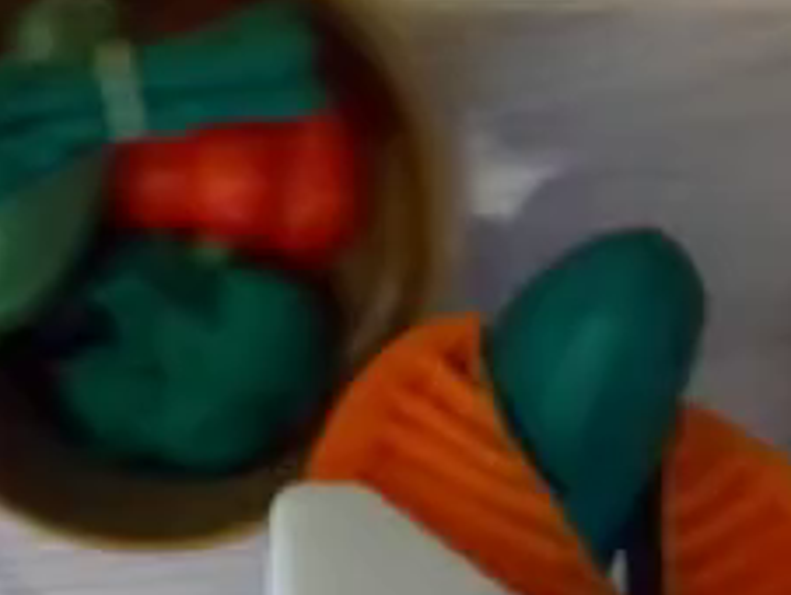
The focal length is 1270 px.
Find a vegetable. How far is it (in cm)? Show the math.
Position in the image: (246, 183)
Endpoints: (113, 187), (358, 187)
Span in pixels = 358 - 113 = 245 px
Actual span ≈ 5.9 cm
Depth = focal length · actual span / span in pixels = 1270 · 5.9 / 245 = 30.6 cm
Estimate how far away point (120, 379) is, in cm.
30.9
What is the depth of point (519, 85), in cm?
34.2
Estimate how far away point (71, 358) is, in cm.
31.9
